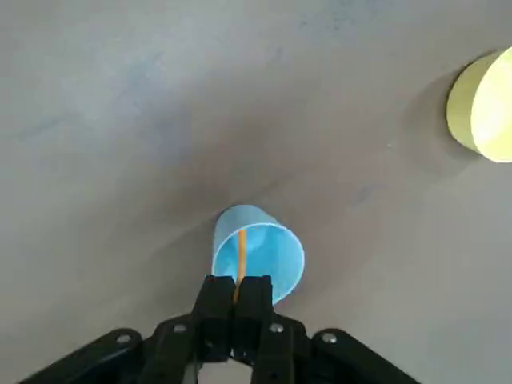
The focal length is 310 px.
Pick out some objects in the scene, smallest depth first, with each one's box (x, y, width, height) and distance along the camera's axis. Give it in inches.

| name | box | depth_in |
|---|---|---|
| blue cup | [212, 205, 93, 99] | 12.2 |
| yellow cup | [446, 47, 66, 115] | 13.6 |

